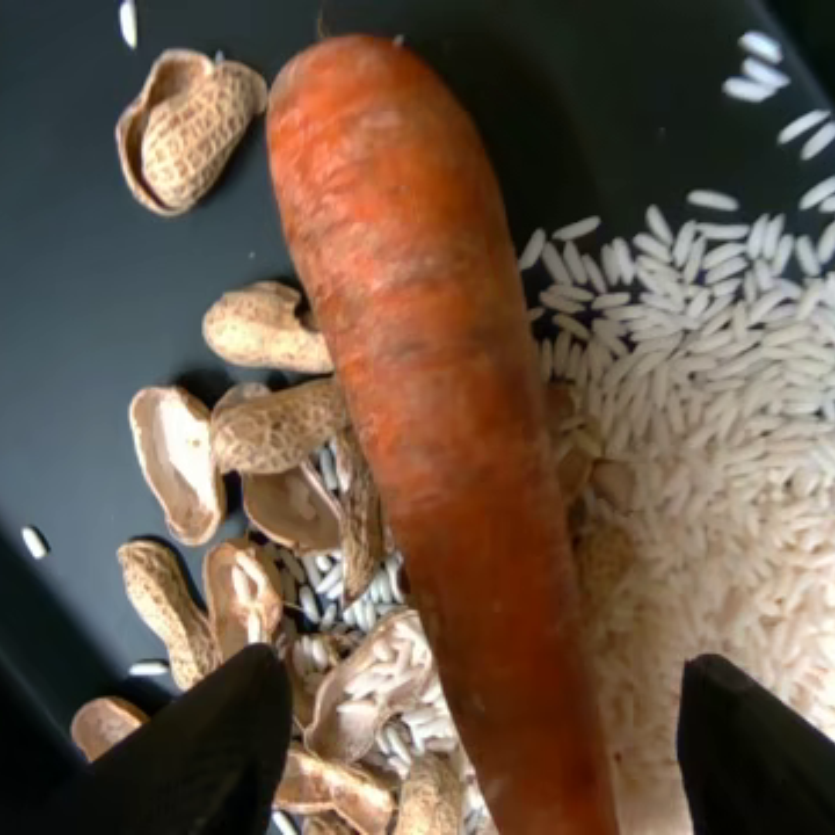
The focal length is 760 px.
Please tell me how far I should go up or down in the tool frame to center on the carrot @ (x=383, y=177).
Up 2.3 inches
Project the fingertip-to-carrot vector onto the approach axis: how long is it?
0.7 inches
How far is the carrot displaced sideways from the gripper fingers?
Left 0.4 inches
